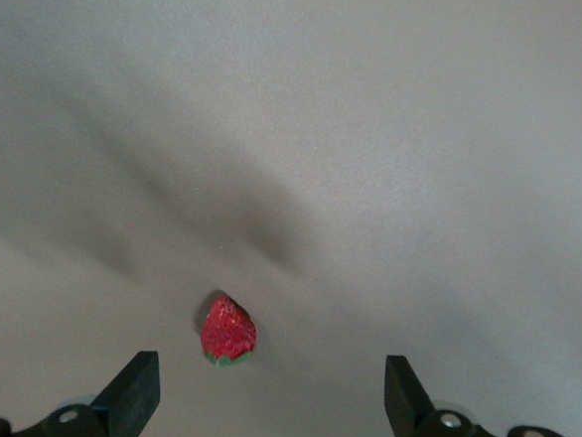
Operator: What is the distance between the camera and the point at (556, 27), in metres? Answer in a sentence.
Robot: From the lens, the point at (556, 27) is about 0.198 metres away.
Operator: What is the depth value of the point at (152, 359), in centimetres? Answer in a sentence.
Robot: Looking through the camera, the point at (152, 359) is about 14.2 centimetres away.
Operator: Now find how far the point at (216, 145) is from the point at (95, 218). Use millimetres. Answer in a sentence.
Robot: The direct distance between the point at (95, 218) and the point at (216, 145) works out to 76 millimetres.
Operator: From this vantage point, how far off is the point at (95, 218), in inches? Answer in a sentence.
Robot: The distance from the camera to the point at (95, 218) is 8.2 inches.
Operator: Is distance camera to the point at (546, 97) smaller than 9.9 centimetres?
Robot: no
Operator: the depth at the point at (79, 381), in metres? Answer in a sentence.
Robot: The distance between the lens and the point at (79, 381) is 0.234 metres.
